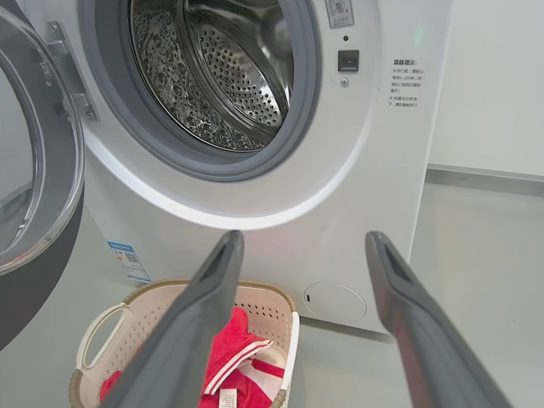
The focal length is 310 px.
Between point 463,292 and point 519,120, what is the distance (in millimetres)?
477

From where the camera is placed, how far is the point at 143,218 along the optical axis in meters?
0.54

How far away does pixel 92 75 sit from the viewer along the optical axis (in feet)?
1.48

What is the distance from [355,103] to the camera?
1.134 ft

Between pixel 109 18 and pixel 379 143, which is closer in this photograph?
pixel 379 143

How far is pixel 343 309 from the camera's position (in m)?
0.50

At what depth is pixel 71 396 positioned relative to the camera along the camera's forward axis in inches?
13.60

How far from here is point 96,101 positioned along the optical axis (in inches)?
18.77

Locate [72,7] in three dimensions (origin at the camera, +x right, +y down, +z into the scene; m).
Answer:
(-0.246, -0.242, 0.413)

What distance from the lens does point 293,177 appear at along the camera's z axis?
0.42 meters

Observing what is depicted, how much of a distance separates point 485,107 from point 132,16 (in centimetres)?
79.0

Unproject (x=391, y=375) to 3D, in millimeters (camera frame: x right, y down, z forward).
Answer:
(195, 279, 471)

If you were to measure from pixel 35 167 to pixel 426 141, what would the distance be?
0.48m

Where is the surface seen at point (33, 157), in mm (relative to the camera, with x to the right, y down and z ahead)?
(-307, -60, 422)

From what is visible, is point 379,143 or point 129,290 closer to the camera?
point 379,143

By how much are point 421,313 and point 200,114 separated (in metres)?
0.72

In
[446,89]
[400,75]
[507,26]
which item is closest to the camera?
[400,75]

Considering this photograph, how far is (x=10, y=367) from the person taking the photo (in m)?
0.56

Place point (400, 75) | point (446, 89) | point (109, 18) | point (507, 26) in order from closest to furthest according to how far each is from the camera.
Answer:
1. point (400, 75)
2. point (109, 18)
3. point (507, 26)
4. point (446, 89)

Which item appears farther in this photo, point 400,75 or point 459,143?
point 459,143

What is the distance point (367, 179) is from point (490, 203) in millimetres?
696

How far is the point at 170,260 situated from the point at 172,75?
401 mm

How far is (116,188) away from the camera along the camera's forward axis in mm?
528
